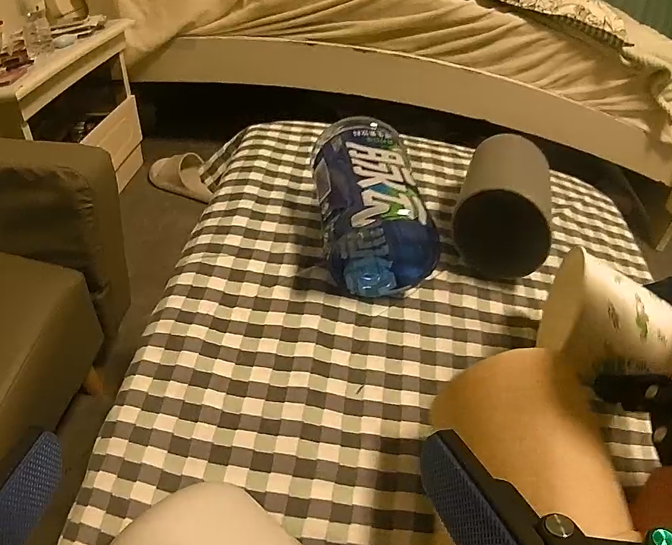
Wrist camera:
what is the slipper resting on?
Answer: the dark floor
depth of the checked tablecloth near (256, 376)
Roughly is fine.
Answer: 22cm.
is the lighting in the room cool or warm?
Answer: warm and yellowish
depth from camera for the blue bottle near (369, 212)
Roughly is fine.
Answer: 23cm.
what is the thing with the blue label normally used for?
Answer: holding a drink
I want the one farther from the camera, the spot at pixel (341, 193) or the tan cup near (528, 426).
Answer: The spot at pixel (341, 193).
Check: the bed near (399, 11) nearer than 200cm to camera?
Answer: Yes.
